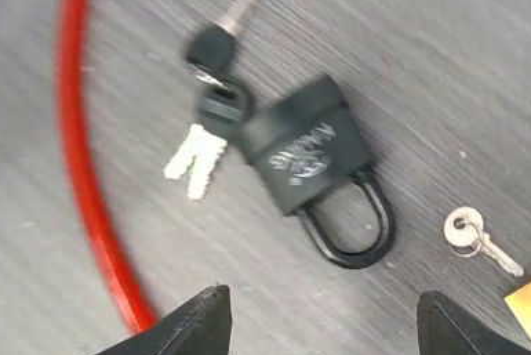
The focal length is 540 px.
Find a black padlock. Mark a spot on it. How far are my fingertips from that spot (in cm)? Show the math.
Where the fingertips would meet: pixel (322, 300), depth ≈ 14.9 cm
Black padlock: pixel (305, 145), depth ≈ 25.0 cm
Forward = object depth − fingertip depth = 25.0 − 14.9 = 10.1 cm
Right of the fingertips ≈ -0.9 cm
Down from the fingertips ≈ -5.9 cm
Straight-line distance = √(forward² + right² + down²) = √(10.1² + (-0.9)² + (-5.9)²) = 11.7 cm
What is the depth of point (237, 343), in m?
0.283
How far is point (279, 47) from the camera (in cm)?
28.1
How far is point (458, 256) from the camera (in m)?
0.260
